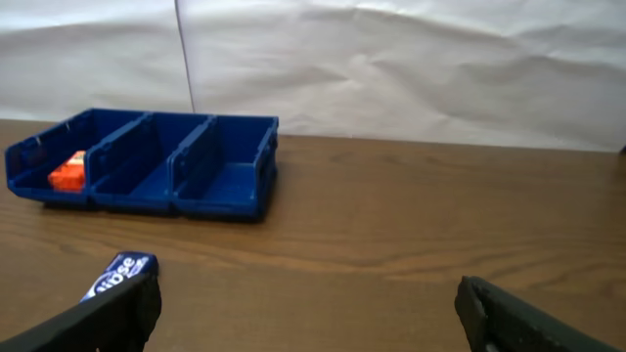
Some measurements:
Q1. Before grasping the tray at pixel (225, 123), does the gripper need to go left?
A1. Yep.

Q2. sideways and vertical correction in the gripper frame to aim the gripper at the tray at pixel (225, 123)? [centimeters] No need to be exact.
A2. Left by 14 centimeters; down by 8 centimeters.

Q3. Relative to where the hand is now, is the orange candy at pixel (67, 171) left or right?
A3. Left.

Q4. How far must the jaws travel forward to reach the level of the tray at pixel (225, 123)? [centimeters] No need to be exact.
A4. ~39 centimeters.

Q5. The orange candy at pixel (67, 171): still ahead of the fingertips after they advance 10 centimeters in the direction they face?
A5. Yep.

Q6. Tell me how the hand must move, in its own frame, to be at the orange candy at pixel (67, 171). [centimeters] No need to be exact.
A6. Left by 31 centimeters; down by 11 centimeters; forward by 28 centimeters.

